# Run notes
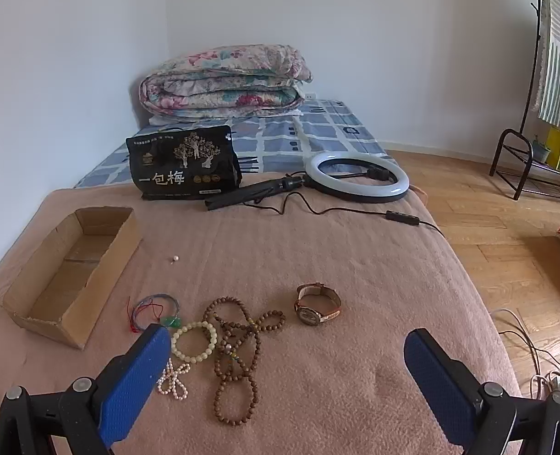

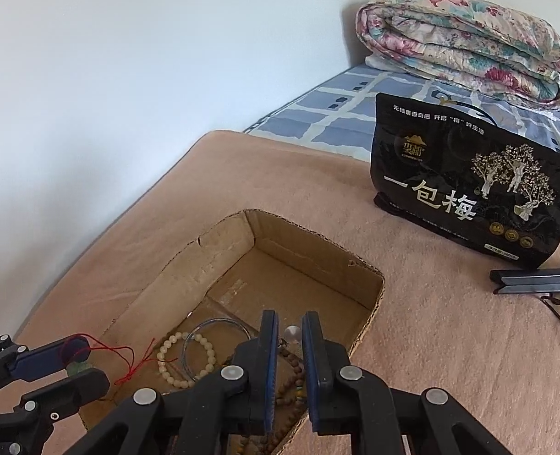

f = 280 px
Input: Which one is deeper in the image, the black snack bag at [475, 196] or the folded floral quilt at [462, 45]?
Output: folded floral quilt
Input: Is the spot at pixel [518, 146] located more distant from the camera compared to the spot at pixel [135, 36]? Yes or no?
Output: no
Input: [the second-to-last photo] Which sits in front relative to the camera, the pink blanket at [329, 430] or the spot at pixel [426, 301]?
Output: pink blanket at [329, 430]
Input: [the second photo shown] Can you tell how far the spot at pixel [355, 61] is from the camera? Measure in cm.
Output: 90.2
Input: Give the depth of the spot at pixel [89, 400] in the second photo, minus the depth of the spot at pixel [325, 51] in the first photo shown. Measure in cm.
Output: -128.0
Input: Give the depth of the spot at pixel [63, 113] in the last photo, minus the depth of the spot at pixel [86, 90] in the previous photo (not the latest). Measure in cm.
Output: -43.8
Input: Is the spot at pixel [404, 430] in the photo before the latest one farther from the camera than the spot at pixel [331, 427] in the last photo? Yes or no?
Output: yes
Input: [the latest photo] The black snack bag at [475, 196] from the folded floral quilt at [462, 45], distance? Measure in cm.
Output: 72.1
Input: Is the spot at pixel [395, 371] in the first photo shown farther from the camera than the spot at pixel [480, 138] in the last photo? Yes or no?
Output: yes
